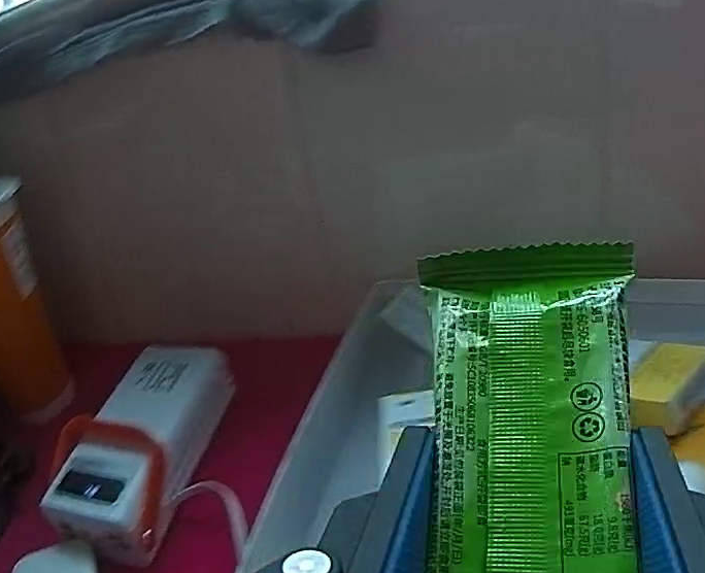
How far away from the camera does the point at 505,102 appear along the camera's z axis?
37.6 centimetres

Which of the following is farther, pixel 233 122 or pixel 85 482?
pixel 233 122

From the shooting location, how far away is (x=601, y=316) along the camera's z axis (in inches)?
4.73

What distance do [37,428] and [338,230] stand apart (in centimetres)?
28.1

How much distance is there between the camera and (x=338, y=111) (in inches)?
15.71

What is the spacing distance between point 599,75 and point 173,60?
0.279 meters

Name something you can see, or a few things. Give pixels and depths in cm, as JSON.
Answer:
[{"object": "green snack packet", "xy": [533, 409], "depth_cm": 11.2}, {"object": "white power bank", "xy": [137, 450], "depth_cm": 33.9}]

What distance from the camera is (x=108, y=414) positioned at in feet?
1.233

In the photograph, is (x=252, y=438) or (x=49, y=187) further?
(x=49, y=187)

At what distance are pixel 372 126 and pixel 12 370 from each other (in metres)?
0.316

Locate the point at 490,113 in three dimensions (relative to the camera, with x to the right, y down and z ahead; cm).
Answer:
(8.3, -10.9, 38.2)

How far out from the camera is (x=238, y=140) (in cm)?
42.0

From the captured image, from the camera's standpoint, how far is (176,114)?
418 millimetres

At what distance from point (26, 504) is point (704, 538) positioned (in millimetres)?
418

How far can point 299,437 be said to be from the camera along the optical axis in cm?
33.0

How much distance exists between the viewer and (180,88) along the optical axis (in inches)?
16.08

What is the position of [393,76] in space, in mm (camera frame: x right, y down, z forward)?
(21, -130, 381)
